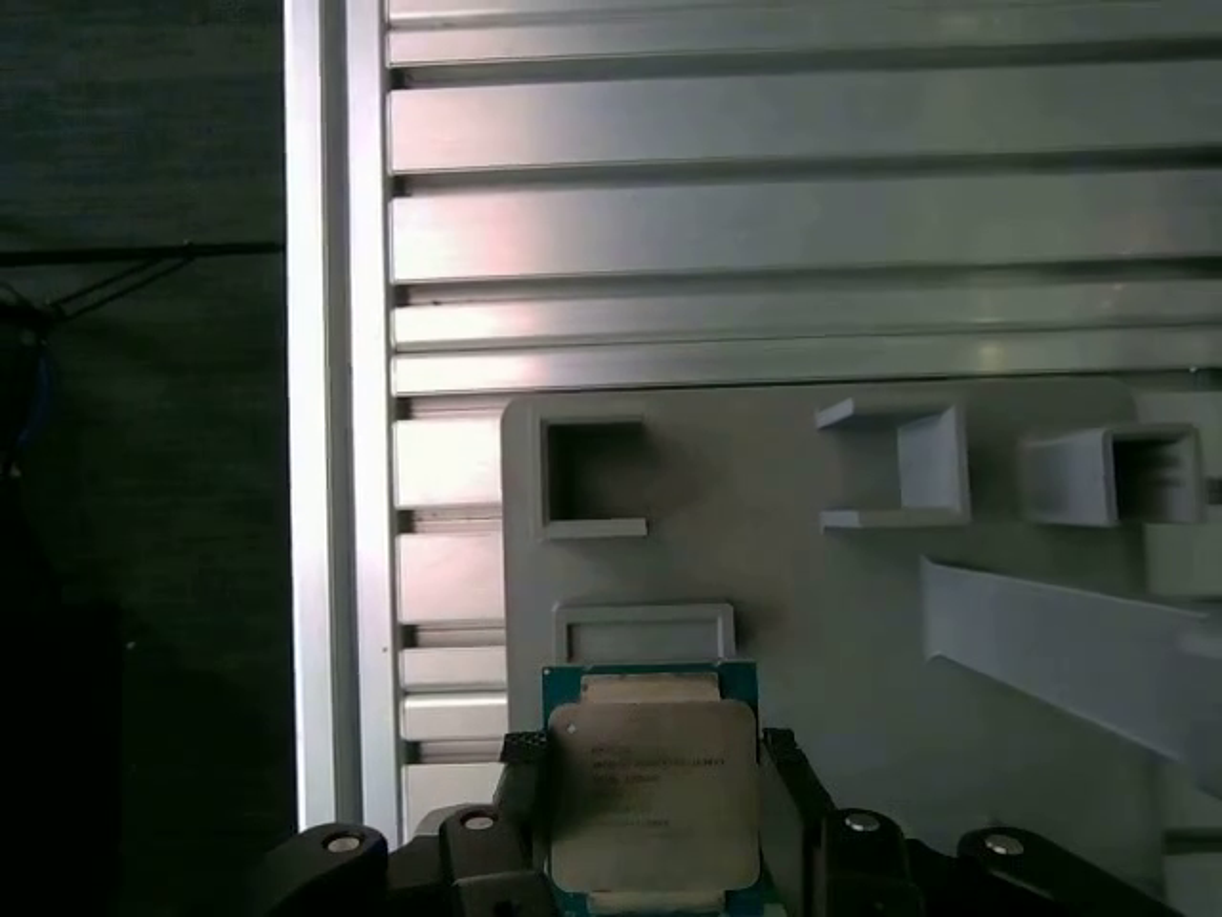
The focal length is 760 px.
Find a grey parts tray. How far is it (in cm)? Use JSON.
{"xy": [690, 497], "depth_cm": 25.7}
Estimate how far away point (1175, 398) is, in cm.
26.3
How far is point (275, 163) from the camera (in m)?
1.145
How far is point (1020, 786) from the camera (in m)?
0.252
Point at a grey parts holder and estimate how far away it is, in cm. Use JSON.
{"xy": [1127, 472], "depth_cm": 23.6}
